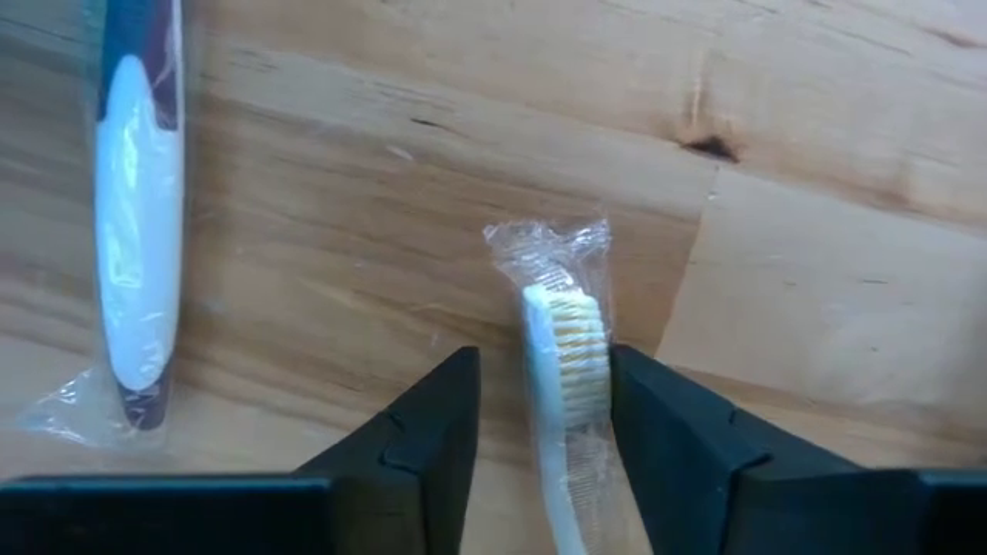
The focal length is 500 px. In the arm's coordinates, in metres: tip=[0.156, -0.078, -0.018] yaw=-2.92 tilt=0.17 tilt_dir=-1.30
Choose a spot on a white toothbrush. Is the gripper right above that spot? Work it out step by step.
White toothbrush: at (563, 363)
Where the gripper would land: (552, 363)
Gap right in the image ≈ 0.002 m
Gap up in the image ≈ 0.003 m
Image right, in the arm's axes = (cos(yaw), sin(yaw)) = (cos(-2.92), sin(-2.92)) = (-0.976, -0.220)
Image up, in the arm's axes = (-sin(yaw), cos(yaw)) = (0.220, -0.976)
Move = gap right · image right + gap up · image up = 0.002 · (-0.976, -0.220) + 0.003 · (0.220, -0.976) = (-0.001, -0.003) m
Target = tip + move = (0.156, -0.078) + (-0.001, -0.003) = (0.155, -0.081) m
Length of the move = √((-0.001)² + (-0.003)²) = 0.003 m
Lined up (within 0.02 m)? 0.003 < 0.02, so yes
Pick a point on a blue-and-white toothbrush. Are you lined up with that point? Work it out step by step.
Blue-and-white toothbrush: at (136, 232)
Where the gripper would land: (552, 363)
Gap right in the image ≈ -0.078 m
Gap up in the image ≈ 0.030 m
Image right, in the arm's axes = (cos(yaw), sin(yaw)) = (cos(-2.92), sin(-2.92)) = (-0.976, -0.220)
Image up, in the arm's axes = (-sin(yaw), cos(yaw)) = (0.220, -0.976)
Move = gap right · image right + gap up · image up = -0.078 · (-0.976, -0.220) + 0.030 · (0.220, -0.976) = (0.083, -0.012) m
Target = tip + move = (0.156, -0.078) + (0.083, -0.012) = (0.239, -0.090) m
Length of the move = √(0.083² + (-0.012)²) = 0.084 m
Lined up (within 0.02 m)? 0.084 ≥ 0.02, so no
